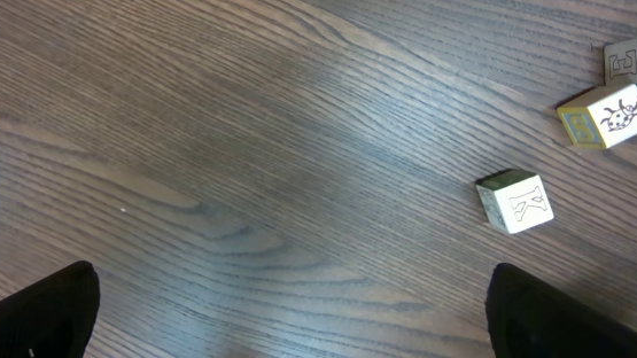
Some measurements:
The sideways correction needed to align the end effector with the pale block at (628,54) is 21.4 cm right.
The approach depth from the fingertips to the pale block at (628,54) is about 16.5 cm.
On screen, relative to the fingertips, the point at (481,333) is lower.
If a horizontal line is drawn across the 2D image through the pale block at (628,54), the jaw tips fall below it.
